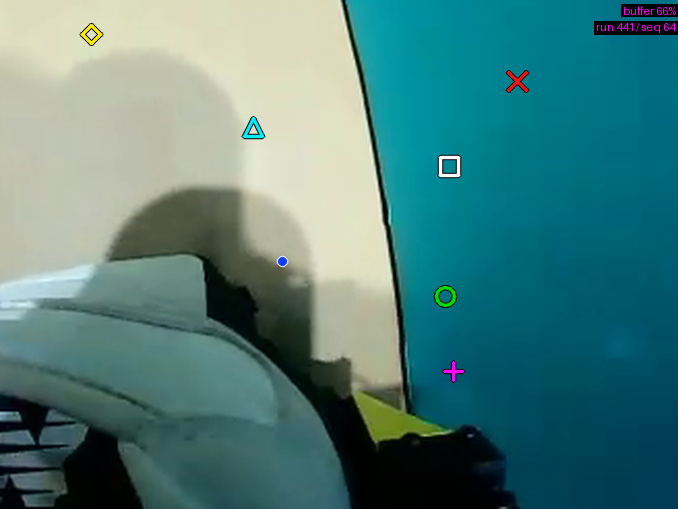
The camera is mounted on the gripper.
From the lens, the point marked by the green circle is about 140 millimetres away.
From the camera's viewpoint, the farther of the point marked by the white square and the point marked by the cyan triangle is the point marked by the cyan triangle.
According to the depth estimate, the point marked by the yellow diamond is 128 millimetres from the camera.
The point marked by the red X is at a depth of 94 millimetres.
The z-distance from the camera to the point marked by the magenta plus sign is 140 millimetres.
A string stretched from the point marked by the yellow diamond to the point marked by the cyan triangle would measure 73 millimetres.
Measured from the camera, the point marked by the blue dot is 156 millimetres away.
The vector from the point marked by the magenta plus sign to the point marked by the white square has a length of 66 millimetres.
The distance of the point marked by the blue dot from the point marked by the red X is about 99 millimetres.
